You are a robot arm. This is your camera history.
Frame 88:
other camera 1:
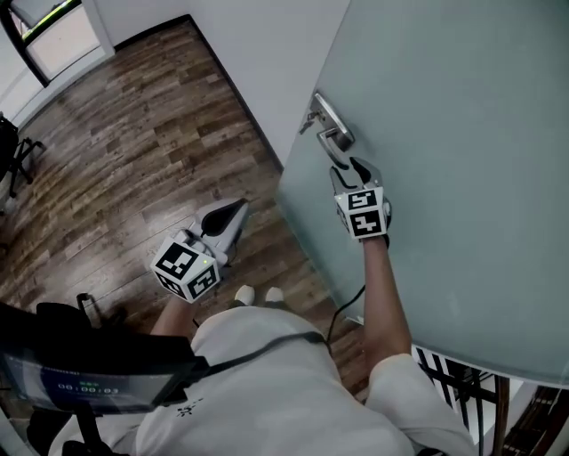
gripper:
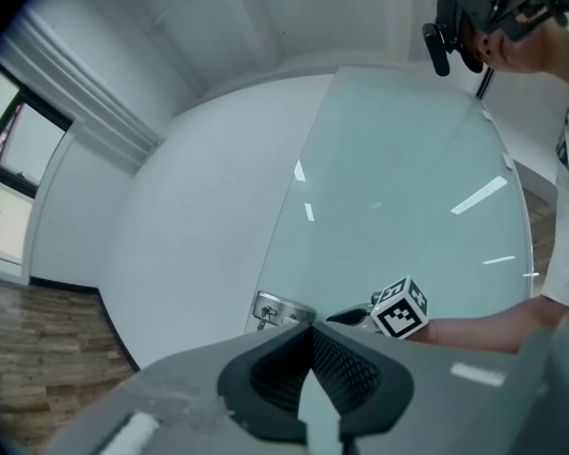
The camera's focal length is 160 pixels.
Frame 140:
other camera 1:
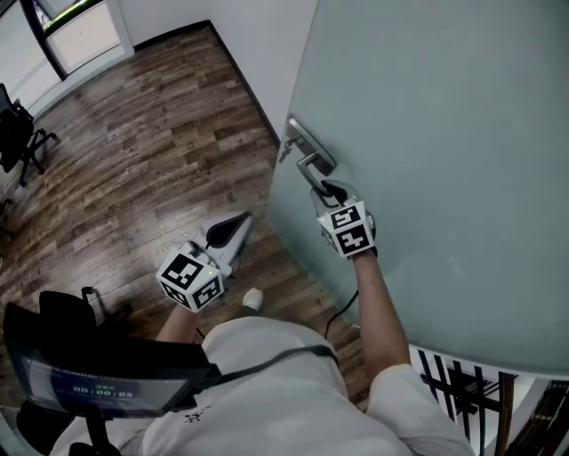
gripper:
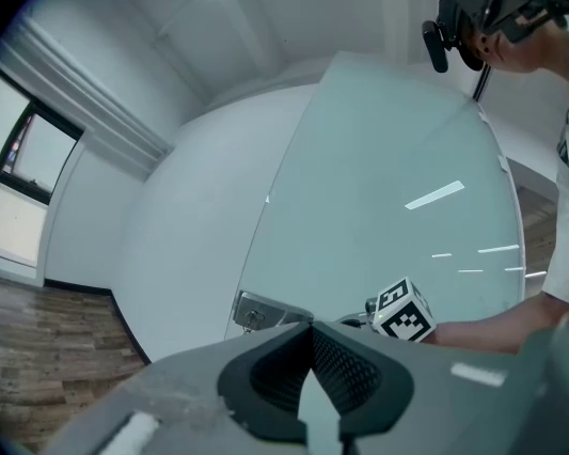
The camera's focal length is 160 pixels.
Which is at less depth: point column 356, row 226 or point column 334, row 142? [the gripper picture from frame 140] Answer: Point column 356, row 226.
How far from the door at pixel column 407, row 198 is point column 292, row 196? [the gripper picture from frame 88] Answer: 13.5 inches.
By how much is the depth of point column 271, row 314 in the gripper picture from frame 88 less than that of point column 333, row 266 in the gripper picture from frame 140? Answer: 3.1 inches.
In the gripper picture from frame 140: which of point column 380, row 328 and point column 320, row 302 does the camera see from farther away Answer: Point column 320, row 302.
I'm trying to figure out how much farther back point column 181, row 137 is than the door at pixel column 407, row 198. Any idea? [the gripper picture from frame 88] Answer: 34.4 inches.
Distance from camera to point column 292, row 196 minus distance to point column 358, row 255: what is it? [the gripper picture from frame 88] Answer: 4.8 inches.
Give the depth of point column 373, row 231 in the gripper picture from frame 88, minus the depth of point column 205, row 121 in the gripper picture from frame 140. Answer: -44.1 inches.
